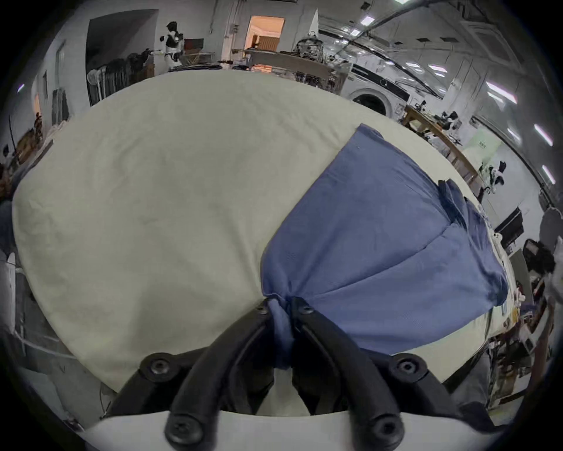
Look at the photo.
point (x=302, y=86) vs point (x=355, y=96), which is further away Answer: point (x=355, y=96)
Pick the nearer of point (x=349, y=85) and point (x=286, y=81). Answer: point (x=286, y=81)
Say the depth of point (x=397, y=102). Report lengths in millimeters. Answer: around 956 millimetres
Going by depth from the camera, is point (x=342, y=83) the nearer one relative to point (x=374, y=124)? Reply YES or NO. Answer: NO
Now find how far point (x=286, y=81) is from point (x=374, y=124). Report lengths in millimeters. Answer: around 469 millimetres
